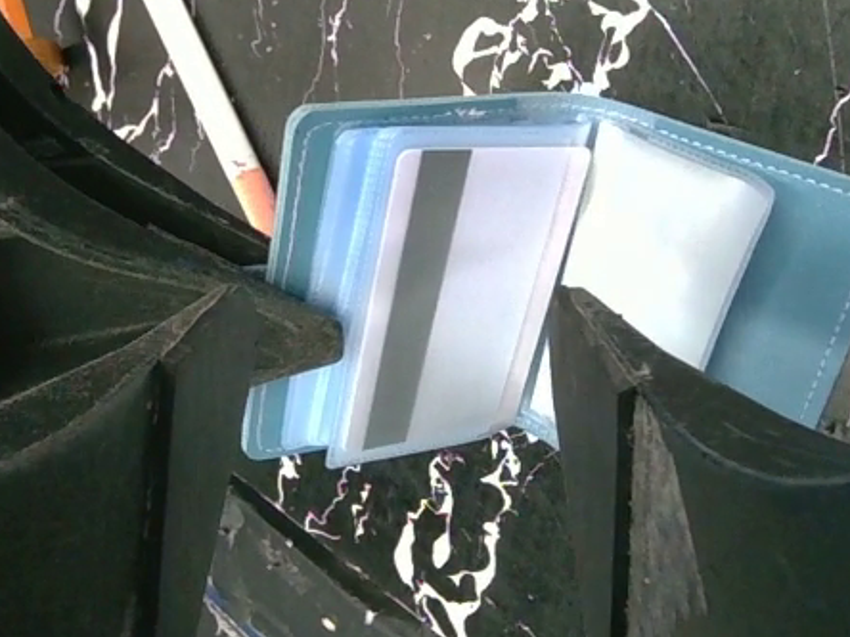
- If the jaws kept going straight ahead, would they pass within 1 cm of the white credit card at (481, 201)? Reply YES or NO.
- NO
- What depth does the camera see the white credit card at (481, 201) at?
- around 18.7 cm
